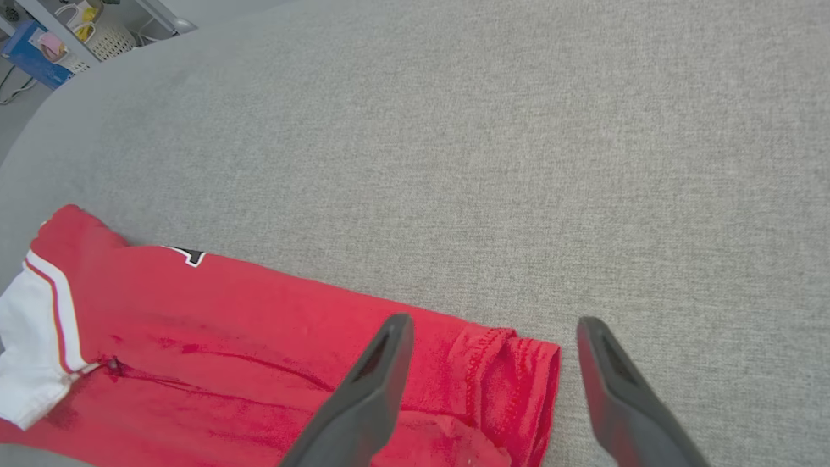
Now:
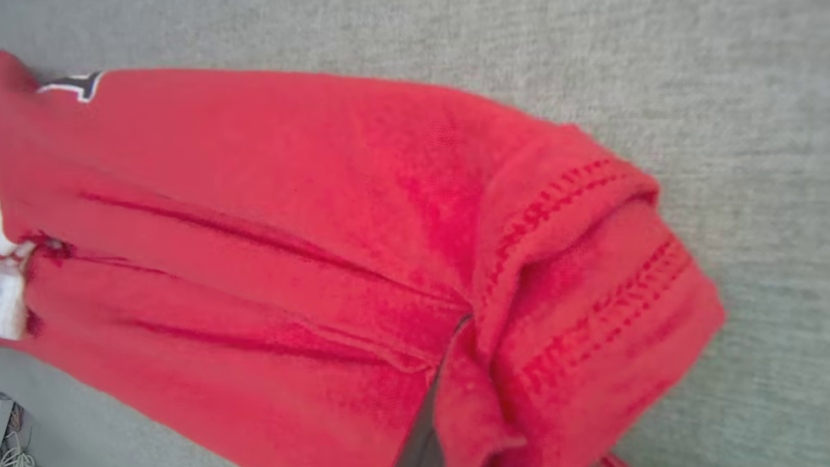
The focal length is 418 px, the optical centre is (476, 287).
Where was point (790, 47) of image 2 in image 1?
[609, 316]
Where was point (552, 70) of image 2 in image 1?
[510, 311]
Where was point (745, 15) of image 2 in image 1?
[591, 301]
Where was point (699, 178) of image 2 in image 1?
[573, 368]
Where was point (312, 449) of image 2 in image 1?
out of view
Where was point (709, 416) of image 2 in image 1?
out of view
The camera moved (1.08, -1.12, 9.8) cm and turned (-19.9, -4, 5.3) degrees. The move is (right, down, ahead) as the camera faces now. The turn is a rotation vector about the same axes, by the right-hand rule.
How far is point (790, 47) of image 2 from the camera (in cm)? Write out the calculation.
In image 1: (609, 316)
Lens distortion: too large to triangulate
Estimated depth: about 7.5 cm
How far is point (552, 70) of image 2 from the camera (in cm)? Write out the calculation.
In image 1: (510, 311)
Lens distortion: small
Corrected for the turn = (510, 311) rotated by (19.9, 4, -5.3) degrees = (537, 157)
Parallax in y = 157 - 70 = 87 px
Pixels from centre = 157 - 287 = -130 px
Depth = (focal length * move down - pixels from centre * move ahead) / parallax = (418 * (-1.12) - (-130) * 9.8) / 87 = (-468.16 - (-1274)) / 87 = 805.84 / 87 = 9.3 cm
